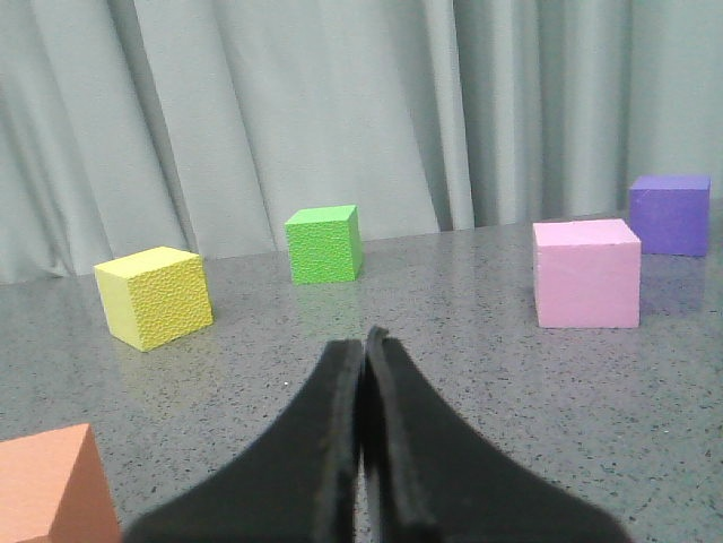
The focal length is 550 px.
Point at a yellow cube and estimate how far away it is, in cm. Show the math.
Pixel: (154, 293)
Endpoints: (105, 311), (206, 285)
Span in pixels = sqrt((206 - 105)**2 + (311 - 285)**2) = 104 px
Physical span ~ 8.1 cm
Depth = focal length * physical span / span in pixels = 550 * 8.1 / 104 = 42.8 cm
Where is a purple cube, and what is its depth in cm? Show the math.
Pixel: (669, 204)
Endpoints: (669, 175), (669, 253)
Span in pixels = 253 - 175 = 78 px
Physical span ~ 7.3 cm
Depth = focal length * physical span / span in pixels = 550 * 7.3 / 78 = 51.5 cm
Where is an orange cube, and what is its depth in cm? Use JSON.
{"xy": [57, 500], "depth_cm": 17.2}
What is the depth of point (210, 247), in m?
0.649
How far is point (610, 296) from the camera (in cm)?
36.5
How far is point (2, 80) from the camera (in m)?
0.604
